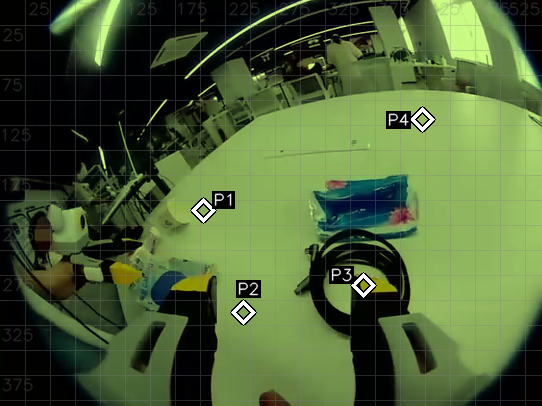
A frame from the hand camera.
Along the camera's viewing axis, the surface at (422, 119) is 0.33 meters out.
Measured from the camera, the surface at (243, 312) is 0.18 meters away.
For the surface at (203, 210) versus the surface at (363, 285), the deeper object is the surface at (203, 210).
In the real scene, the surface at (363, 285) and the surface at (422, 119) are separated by 0.50 meters, point to point.
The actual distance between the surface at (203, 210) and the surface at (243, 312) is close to 0.29 meters.
